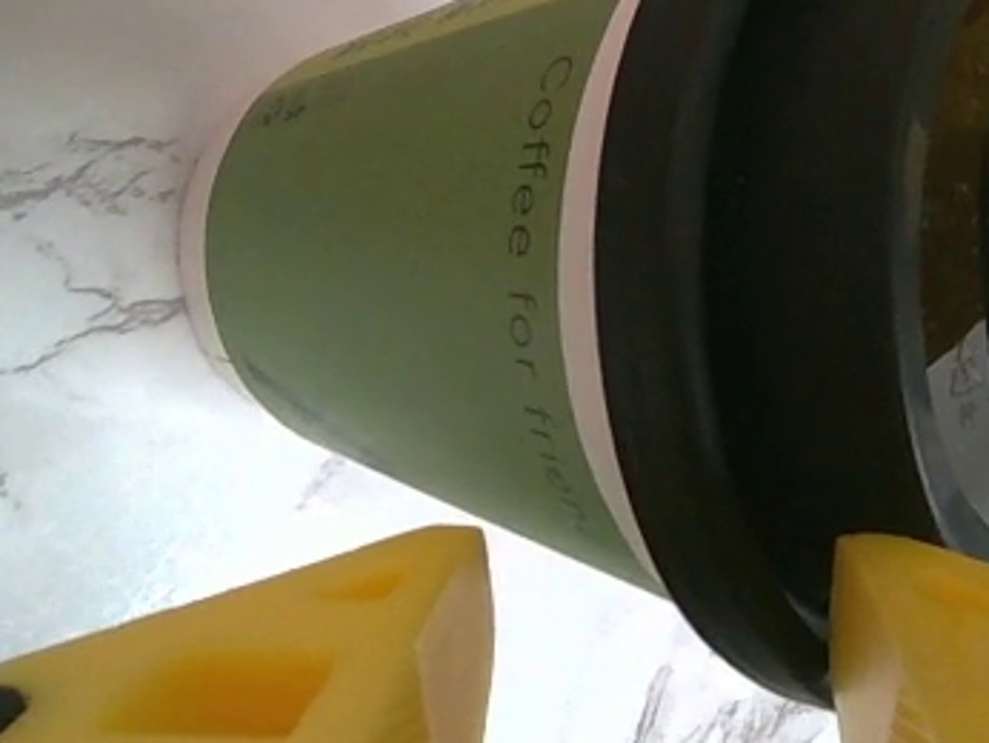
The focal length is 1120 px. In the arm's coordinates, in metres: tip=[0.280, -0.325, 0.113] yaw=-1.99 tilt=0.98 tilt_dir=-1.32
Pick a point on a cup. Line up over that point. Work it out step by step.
Cup: at (433, 244)
Going straight down, the gripper lands at: (667, 586)
Error right in the picture ≈ -0.006 m
Error up in the picture ≈ 0.029 m
Picture right, in the arm's axes = (cos(yaw), sin(yaw)) = (cos(-1.99), sin(-1.99)) = (-0.407, -0.913)
Picture up, in the arm's axes = (-sin(yaw), cos(yaw)) = (0.913, -0.407)
Move = error right × picture right + error up × picture up = -0.006 × (-0.407, -0.913) + 0.029 × (0.913, -0.407) = (0.029, -0.006) m
Goal = tip + move = (0.280, -0.325) + (0.029, -0.006) = (0.309, -0.331) m
Length of the move = √(0.029² + (-0.006)²) = 0.030 m
Already lined up (within 0.02 m)? 0.030 ≥ 0.02, so no
